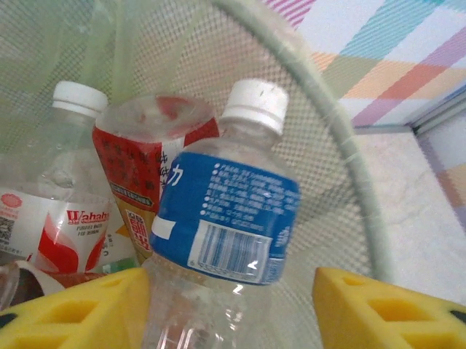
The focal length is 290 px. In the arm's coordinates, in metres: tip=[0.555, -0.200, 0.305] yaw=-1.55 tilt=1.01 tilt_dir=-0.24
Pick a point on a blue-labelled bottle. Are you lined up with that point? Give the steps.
Blue-labelled bottle: pixel (226, 218)
Spot straight below the gripper: (209, 291)
Offset right in the picture: about 0.000 m
Offset up in the picture: about 0.024 m
Picture right, in the arm's axes = (cos(yaw), sin(yaw)) = (cos(-1.55), sin(-1.55)) = (0.021, -1.000)
Picture up, in the arm's axes = (-sin(yaw), cos(yaw)) = (1.000, 0.021)
Move = offset right * picture right + offset up * picture up = 0.000 * (0.021, -1.000) + 0.024 * (1.000, 0.021) = (0.024, 0.001) m
Goal = tip + move = (0.555, -0.200) + (0.024, 0.001) = (0.579, -0.199) m
Distance to move = sqrt(0.024^2 + 0.001^2) = 0.024 m
Lined up (within 0.02 m)? 0.024 >= 0.02, so no
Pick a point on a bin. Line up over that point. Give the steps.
Bin: pixel (349, 160)
Spot straight below the gripper: (209, 291)
Offset right in the picture: about 0.057 m
Offset up in the picture: about 0.055 m
Picture right, in the arm's axes = (cos(yaw), sin(yaw)) = (cos(-1.55), sin(-1.55)) = (0.021, -1.000)
Picture up, in the arm's axes = (-sin(yaw), cos(yaw)) = (1.000, 0.021)
Move = offset right * picture right + offset up * picture up = 0.057 * (0.021, -1.000) + 0.055 * (1.000, 0.021) = (0.056, -0.056) m
Goal = tip + move = (0.555, -0.200) + (0.056, -0.056) = (0.611, -0.256) m
Distance to move = sqrt(0.056^2 + (-0.056)^2) = 0.079 m
Lined up already (within 0.02 m)? 0.079 >= 0.02, so no
